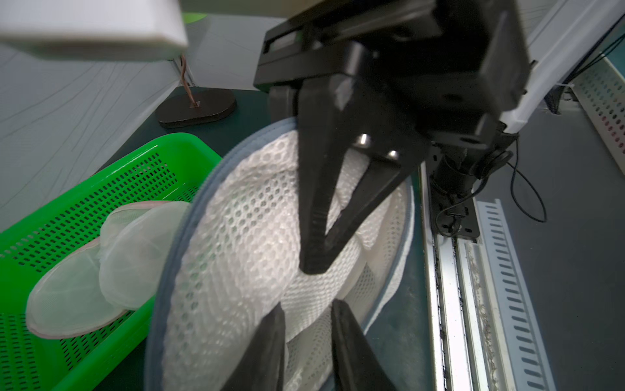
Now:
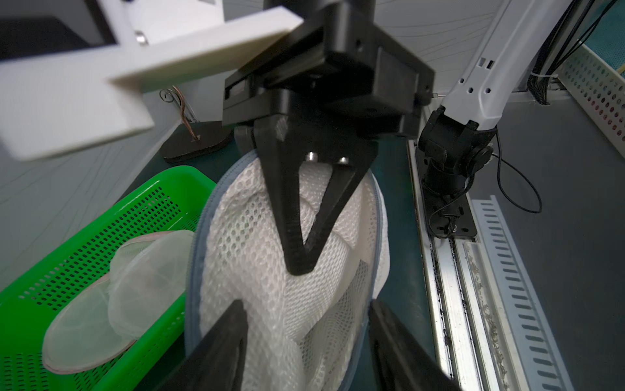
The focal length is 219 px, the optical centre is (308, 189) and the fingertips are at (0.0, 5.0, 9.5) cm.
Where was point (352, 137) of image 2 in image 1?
[410, 129]
